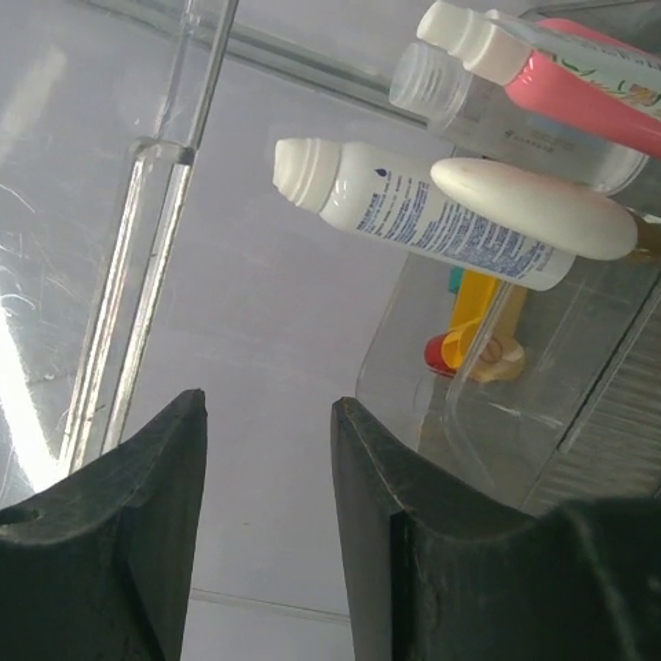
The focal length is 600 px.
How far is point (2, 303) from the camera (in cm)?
64.6
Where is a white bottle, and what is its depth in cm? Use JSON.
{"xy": [351, 182], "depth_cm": 27.5}
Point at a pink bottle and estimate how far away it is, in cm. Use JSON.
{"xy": [546, 90], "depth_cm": 21.8}
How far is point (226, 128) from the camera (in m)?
0.688
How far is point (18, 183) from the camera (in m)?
0.645
